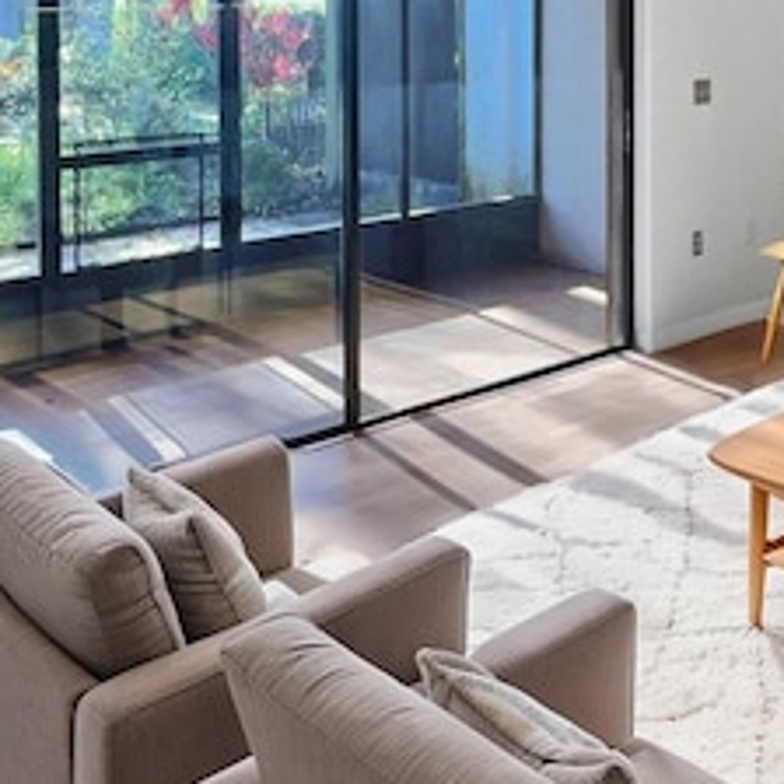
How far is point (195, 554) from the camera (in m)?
2.24
